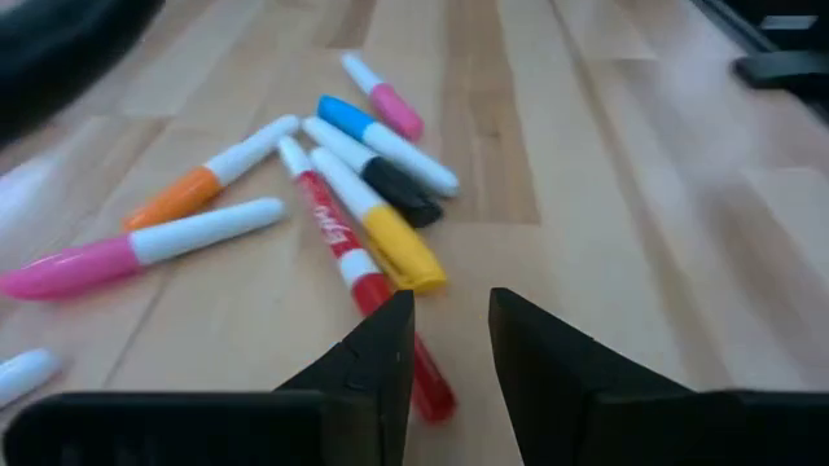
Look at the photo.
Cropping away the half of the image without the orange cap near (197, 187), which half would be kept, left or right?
Left.
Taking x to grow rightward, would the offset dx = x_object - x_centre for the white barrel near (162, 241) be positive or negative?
Negative.
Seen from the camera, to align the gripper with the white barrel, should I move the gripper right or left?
Left.
